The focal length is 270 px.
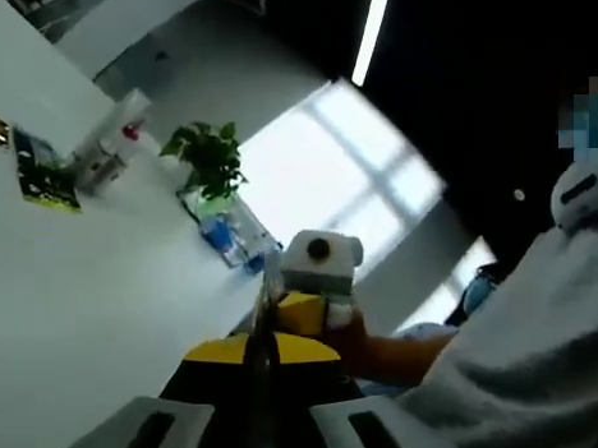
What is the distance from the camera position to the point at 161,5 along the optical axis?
1856 millimetres

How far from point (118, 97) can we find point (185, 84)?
0.92 meters

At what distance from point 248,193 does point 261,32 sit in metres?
2.10

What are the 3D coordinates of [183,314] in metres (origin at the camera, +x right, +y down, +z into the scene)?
(-0.190, 0.156, 0.408)

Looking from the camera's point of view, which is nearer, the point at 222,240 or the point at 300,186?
the point at 222,240

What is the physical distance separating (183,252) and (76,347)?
0.49 metres

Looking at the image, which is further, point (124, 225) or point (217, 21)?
point (217, 21)

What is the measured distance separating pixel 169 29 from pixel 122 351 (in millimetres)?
3993

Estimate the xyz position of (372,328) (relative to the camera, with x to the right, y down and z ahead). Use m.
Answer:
(0.726, 1.001, 2.409)

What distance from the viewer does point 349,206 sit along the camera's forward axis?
257.6 centimetres

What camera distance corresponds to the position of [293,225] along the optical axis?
253.5 centimetres

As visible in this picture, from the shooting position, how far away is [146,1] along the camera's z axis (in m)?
1.69

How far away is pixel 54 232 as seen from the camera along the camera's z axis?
8.80 inches

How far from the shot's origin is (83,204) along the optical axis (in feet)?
1.07

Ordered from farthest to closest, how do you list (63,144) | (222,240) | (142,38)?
1. (142,38)
2. (222,240)
3. (63,144)

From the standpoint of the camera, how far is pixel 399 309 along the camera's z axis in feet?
8.02

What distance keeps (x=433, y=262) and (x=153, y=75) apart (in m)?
3.80

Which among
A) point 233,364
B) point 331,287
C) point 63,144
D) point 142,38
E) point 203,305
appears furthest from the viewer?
point 142,38

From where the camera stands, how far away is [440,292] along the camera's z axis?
8.150ft

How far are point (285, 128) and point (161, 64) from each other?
71.30 inches

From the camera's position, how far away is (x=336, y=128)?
2.68 metres

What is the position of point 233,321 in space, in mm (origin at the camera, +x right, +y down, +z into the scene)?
(-151, 233, 603)

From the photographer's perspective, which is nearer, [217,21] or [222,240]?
[222,240]
